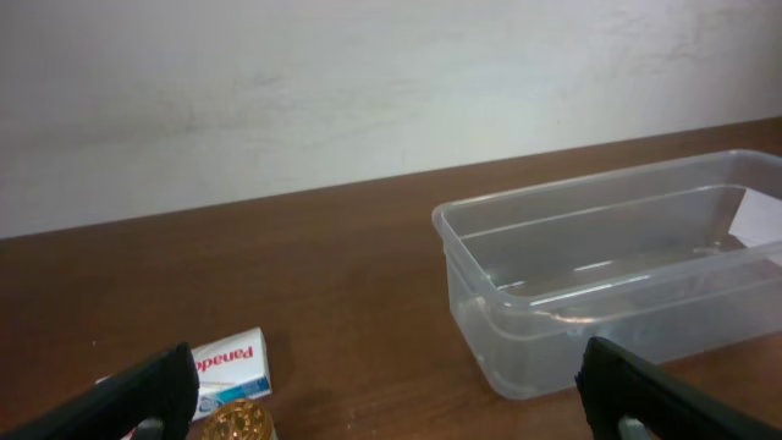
To push the white Panadol box at pixel (226, 366) aside, should the gripper travel along the right or left part of the frame?
left
If the photo were mistakenly rotated 180 degrees and then flipped top-to-bottom, which side of centre would the white Panadol box at pixel (226, 366) be on, left or right?
right
